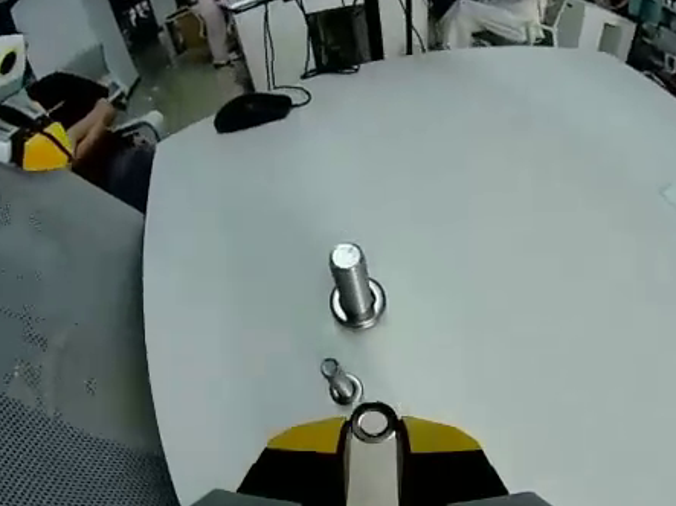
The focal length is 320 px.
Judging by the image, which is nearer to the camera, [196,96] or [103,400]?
[103,400]

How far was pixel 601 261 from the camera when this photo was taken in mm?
210

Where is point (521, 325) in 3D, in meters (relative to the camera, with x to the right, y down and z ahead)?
(0.127, 0.048, 0.194)

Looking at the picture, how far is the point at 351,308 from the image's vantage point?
0.650ft

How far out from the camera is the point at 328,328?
0.219 m

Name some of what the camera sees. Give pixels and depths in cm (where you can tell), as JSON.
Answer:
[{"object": "grey mesh chair", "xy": [19, 355]}, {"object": "thicker stud", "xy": [354, 285], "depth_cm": 17.7}, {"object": "thin threaded stud", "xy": [341, 383], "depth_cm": 18.6}, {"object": "small metal washer", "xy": [371, 424], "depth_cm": 12.0}, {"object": "white table", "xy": [556, 218], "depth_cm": 24.3}]

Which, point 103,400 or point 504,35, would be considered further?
point 504,35

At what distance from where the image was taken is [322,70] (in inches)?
19.49

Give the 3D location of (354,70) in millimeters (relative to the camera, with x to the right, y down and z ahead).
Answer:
(23, -304, 475)

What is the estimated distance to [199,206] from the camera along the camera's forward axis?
0.329m

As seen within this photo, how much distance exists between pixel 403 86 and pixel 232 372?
16.96 inches

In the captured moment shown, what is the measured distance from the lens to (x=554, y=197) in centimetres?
25.8

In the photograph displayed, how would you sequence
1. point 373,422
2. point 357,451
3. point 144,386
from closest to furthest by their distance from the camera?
point 373,422 < point 357,451 < point 144,386

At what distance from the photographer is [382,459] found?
16.1 centimetres

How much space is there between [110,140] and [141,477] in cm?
106.2

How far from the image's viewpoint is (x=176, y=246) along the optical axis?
29.9 cm

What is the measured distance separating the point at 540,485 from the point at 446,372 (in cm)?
10.2

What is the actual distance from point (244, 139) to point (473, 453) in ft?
1.367
